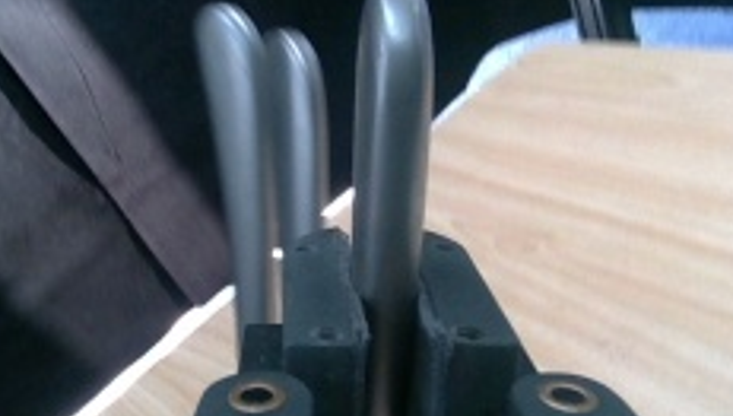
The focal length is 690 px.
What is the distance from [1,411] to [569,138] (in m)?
1.051

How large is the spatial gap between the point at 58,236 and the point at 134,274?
0.154m

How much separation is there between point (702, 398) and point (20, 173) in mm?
1037

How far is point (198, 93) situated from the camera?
46.72 inches

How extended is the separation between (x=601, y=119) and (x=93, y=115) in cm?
87.5

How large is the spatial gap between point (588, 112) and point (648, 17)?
1.526 m

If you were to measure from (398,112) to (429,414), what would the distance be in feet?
0.116

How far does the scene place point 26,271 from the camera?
3.557ft

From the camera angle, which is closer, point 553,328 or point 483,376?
point 483,376

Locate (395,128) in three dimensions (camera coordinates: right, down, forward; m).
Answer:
(0.003, -0.009, 0.081)

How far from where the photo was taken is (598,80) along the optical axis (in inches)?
20.00

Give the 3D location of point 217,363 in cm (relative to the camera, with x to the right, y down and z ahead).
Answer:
(-9.6, 10.0, 43.2)

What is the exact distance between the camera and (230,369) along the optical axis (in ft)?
1.375

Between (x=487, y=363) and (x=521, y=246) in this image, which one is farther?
(x=521, y=246)

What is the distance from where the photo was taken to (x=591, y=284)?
1.173 ft

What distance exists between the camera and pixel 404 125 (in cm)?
8.1

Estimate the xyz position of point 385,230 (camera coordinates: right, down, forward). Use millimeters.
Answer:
(2, 3, 85)

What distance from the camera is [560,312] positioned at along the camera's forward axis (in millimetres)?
351

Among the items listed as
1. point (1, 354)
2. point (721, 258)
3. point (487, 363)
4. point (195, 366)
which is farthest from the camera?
point (1, 354)

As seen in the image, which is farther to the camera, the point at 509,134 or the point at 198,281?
the point at 198,281

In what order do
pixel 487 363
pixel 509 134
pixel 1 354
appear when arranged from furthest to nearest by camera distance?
pixel 1 354
pixel 509 134
pixel 487 363

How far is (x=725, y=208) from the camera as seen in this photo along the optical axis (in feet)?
1.193

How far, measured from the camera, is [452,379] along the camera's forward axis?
77 millimetres
